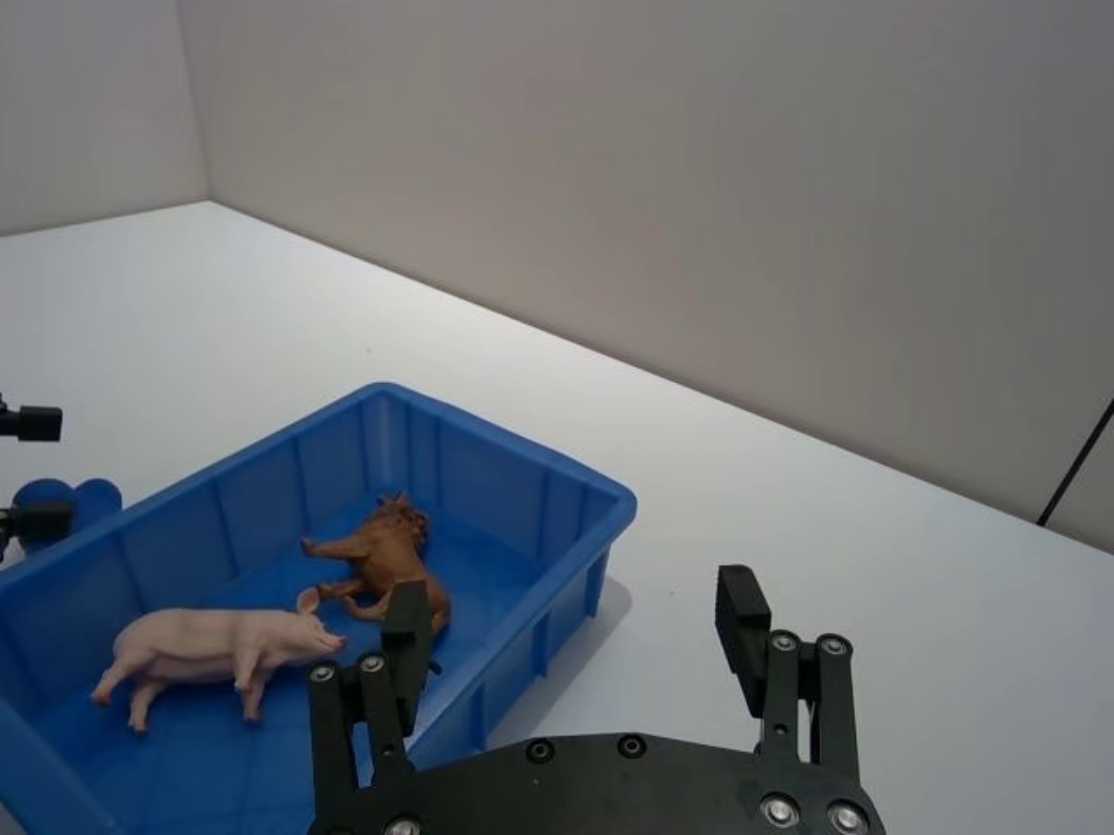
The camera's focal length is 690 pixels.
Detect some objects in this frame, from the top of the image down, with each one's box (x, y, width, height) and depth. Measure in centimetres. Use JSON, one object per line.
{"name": "blue plastic bin", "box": [0, 384, 635, 451], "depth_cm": 38.7}
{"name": "blue round object", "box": [12, 478, 110, 77], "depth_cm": 36.5}
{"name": "brown toy lion", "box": [298, 494, 153, 143], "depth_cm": 35.0}
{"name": "pink toy pig", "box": [91, 609, 254, 125], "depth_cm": 28.3}

